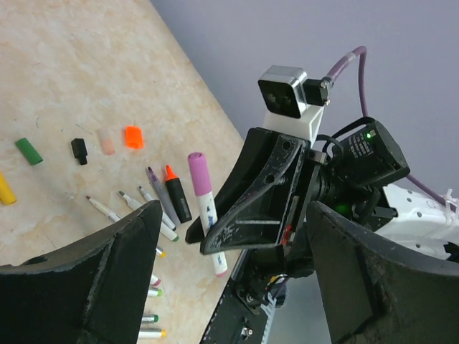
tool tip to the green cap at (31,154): 28.3cm
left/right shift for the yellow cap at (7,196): Left: 22.8cm
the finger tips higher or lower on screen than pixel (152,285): Higher
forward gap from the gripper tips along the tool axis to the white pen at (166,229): 12.1cm
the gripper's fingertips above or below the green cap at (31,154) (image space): Below
